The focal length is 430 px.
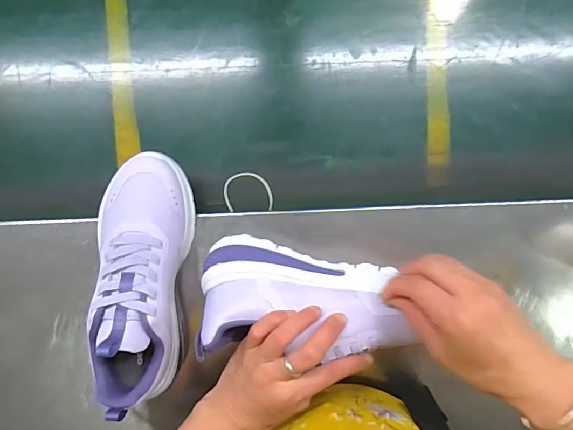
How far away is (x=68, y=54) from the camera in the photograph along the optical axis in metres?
0.477

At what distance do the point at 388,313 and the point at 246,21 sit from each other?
345mm

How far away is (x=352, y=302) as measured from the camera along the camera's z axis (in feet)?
1.258

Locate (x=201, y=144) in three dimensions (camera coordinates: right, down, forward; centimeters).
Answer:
(-9.5, -7.8, 48.6)

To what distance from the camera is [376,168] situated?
496mm

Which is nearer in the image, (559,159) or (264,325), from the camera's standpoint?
(264,325)

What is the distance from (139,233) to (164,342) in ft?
0.338

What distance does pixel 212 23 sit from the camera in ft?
1.589

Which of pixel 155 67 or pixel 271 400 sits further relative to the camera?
pixel 155 67

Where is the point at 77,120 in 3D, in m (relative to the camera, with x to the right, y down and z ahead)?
(-0.232, -0.104, 0.480)

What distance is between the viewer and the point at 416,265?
1.126 feet

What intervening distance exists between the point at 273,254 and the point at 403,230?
15.2cm

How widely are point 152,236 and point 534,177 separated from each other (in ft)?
1.427

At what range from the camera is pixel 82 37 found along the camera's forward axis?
1.560 feet

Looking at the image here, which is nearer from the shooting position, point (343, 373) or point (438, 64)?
point (343, 373)

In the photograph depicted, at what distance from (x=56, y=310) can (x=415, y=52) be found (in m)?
0.490

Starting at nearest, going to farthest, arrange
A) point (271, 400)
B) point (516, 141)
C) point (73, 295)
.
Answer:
point (271, 400) < point (73, 295) < point (516, 141)

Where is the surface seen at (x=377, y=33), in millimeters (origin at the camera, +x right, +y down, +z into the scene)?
(101, -201, 495)

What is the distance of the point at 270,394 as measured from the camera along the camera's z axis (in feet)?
1.170

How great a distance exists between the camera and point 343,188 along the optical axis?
0.494m

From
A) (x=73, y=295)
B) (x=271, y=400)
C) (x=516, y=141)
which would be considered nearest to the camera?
(x=271, y=400)

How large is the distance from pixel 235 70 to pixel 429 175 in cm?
24.8

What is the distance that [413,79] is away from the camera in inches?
19.49
